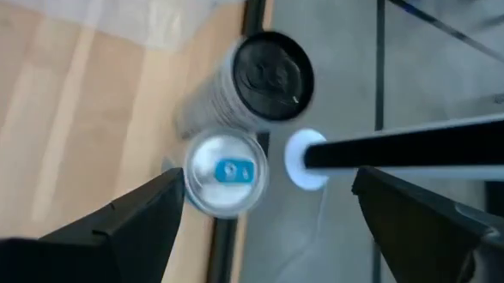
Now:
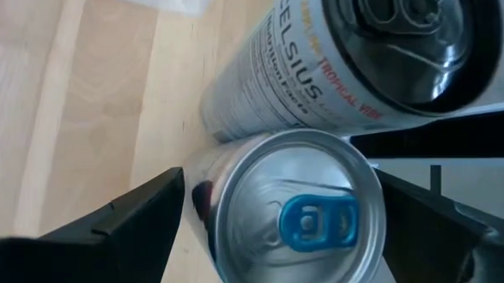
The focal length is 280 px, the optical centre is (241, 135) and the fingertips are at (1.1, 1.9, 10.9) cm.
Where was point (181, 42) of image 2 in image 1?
[161, 69]
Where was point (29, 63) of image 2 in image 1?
[51, 79]
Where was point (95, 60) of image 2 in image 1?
[99, 79]
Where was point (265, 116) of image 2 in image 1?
[212, 121]
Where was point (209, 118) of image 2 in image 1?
[180, 124]
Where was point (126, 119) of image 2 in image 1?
[120, 123]
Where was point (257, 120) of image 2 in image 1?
[207, 123]
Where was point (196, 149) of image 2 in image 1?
[169, 144]
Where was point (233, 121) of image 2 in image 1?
[195, 125]
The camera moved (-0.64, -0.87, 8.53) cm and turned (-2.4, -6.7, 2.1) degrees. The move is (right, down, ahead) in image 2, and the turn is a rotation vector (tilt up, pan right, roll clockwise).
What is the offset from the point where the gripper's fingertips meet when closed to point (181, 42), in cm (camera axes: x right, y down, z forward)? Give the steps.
In image 1: (161, 69)
Lens distortion: small
With the camera's turn undone = (161, 69) rotated by (2.4, 6.7, -2.1) degrees = (192, 61)
Shift in y = 61 - 42 = 19 px
Pixels from centre = 61 - 135 = -74 px
Depth = (focal length * move down - pixels from centre * move ahead) / shift = (280 * (-0.87) - (-74) * 8.53) / 19 = (-243.6 - (-631.22)) / 19 = 387.62 / 19 = 20.4 cm
Right of the camera = (x - centre x) * depth / focal length = (181 - 241) * 20.4 / 280 = -4.4 cm
Down from the camera = (y - centre y) * depth / focal length = (42 - 135) * 20.4 / 280 = -6.8 cm
From the fingertips = (right, down, depth) - fingertips = (-4.4, -6.8, 20.4) - (1.1, 1.9, 10.9) = (-5.5, -8.7, 9.5) cm
Would closing now pinch that exact spot? no
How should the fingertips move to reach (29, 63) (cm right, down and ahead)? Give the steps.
In image 1: (51, 79)
Lens distortion: small
With the camera's turn undone = (51, 79) rotated by (2.4, 6.7, -2.1) degrees = (92, 77)
Shift in x = 92 - 29 = 63 px
Pixels from centre = 92 - 241 = -149 px
Depth = (focal length * move right - pixels from centre * move ahead) / shift = (280 * (-0.64) - (-149) * 8.53) / 63 = (-179.2 - (-1270.97)) / 63 = 1091.77 / 63 = 17.3 cm
Right of the camera = (x - centre x) * depth / focal length = (29 - 241) * 17.3 / 280 = -13.1 cm
Down from the camera = (y - centre y) * depth / focal length = (63 - 135) * 17.3 / 280 = -4.4 cm
From the fingertips = (right, down, depth) - fingertips = (-13.1, -4.4, 17.3) - (1.1, 1.9, 10.9) = (-14.2, -6.3, 6.4) cm
Would closing now pinch that exact spot? no
